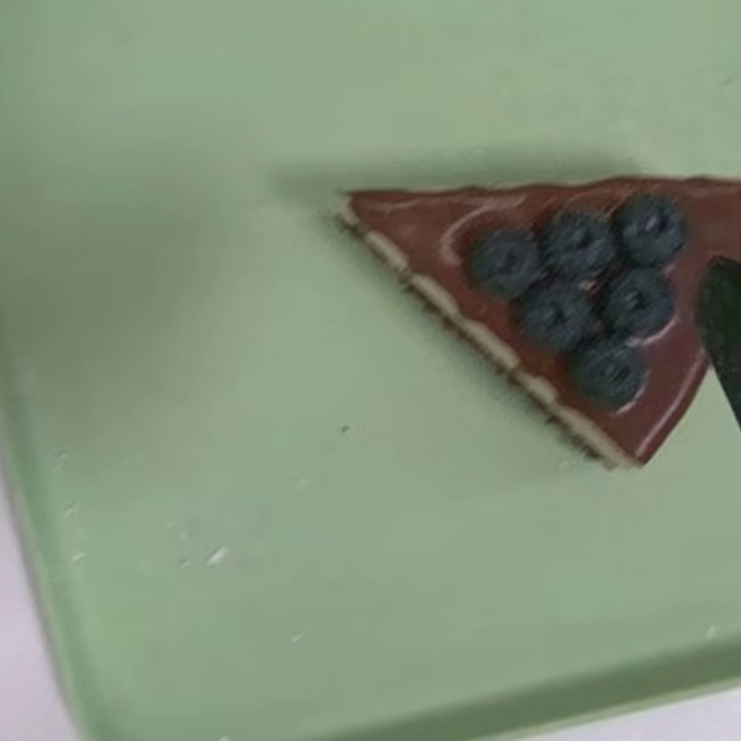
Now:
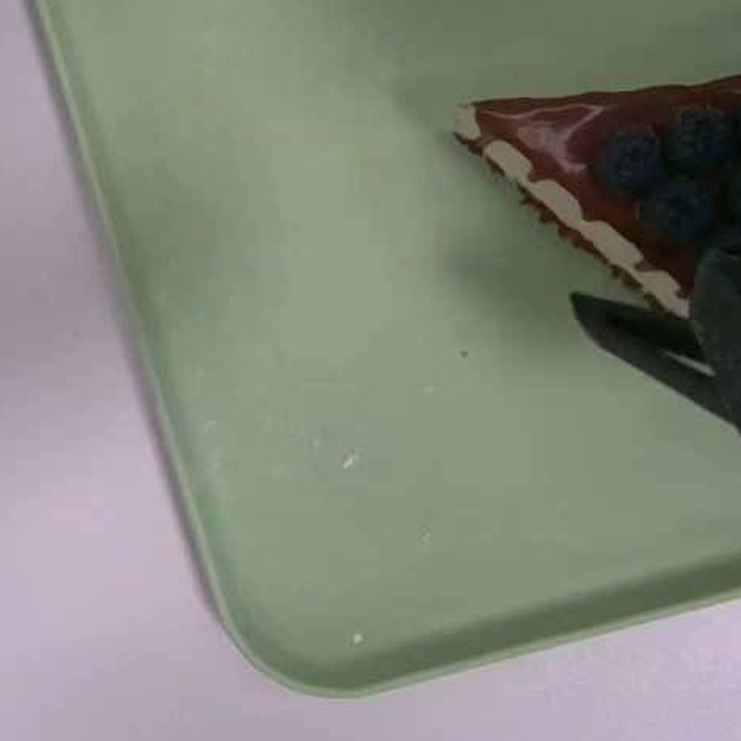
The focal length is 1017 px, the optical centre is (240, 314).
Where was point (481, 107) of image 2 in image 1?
[356, 196]
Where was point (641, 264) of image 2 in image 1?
[519, 368]
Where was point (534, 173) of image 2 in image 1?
[410, 267]
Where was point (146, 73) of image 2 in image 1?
[19, 137]
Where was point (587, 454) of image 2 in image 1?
[466, 558]
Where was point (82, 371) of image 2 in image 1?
out of view
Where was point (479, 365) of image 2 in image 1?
[356, 460]
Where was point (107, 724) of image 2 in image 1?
out of view
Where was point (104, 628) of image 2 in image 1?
out of view
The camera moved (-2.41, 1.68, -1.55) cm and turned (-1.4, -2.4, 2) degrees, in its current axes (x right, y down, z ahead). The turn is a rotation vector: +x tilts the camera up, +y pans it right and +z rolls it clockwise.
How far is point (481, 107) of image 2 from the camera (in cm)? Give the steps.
In image 1: (356, 196)
Lens distortion: small
Without the rotation = (356, 196) rotated by (1.4, 2.4, -2) degrees = (395, 165)
Disparity in x = 395 - 481 = -86 px
Pixels from centre = 395 - 240 = 155 px
Depth = (focal length · move right - pixels from centre · move ahead) / disparity = (1017 · (-2.41) - 155 · (-1.55)) / (-86) = (-2450.97 - (-240.25)) / (-86) = -2210.72 / (-86) = 25.7 cm
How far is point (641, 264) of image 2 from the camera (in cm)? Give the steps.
In image 1: (519, 368)
Lens distortion: small
Without the rotation = (519, 368) rotated by (1.4, 2.4, -2) degrees = (566, 333)
Disparity in x = 566 - 641 = -75 px
Pixels from centre = 566 - 240 = 326 px
Depth = (focal length · move right - pixels from centre · move ahead) / disparity = (1017 · (-2.41) - 326 · (-1.55)) / (-75) = (-2450.97 - (-505.3)) / (-75) = -1945.67 / (-75) = 25.9 cm
